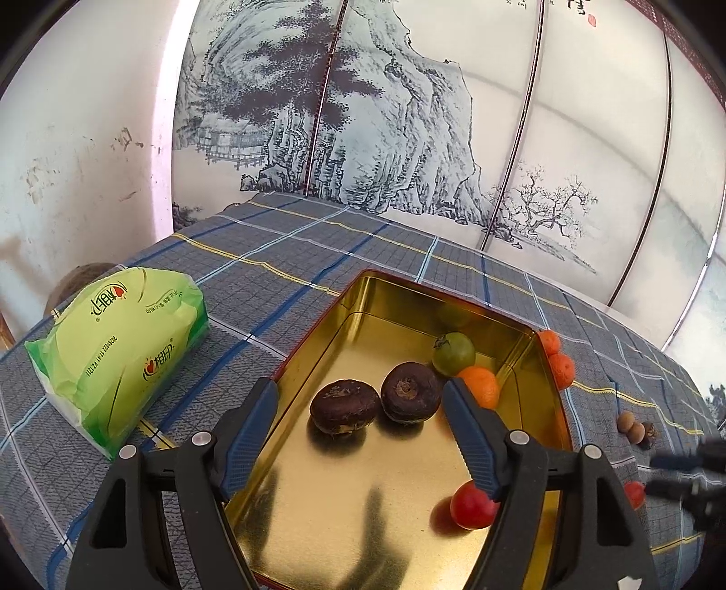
camera-to-spot at (403,342) distance - 24.7 centimetres
distance camera to the spot at (204,105) - 54.5 centimetres
the gold tin at (522,338) ↔ the green fruit at (454,354) distance - 8.1 centimetres
further back: the green tissue pack at (123,359) or the gold tin at (522,338) - the gold tin
the spot at (418,463) or the red fruit at (472,505) nearer camera - the red fruit at (472,505)
